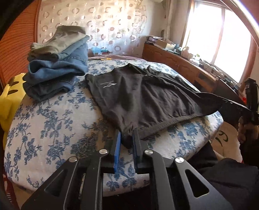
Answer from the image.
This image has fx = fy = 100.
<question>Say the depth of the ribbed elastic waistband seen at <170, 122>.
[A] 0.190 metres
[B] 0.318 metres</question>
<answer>[A]</answer>
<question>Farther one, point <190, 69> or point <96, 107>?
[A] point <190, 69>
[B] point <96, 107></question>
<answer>[A]</answer>
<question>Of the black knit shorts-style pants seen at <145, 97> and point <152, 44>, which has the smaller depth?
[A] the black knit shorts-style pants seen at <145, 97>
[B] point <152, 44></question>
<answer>[A]</answer>
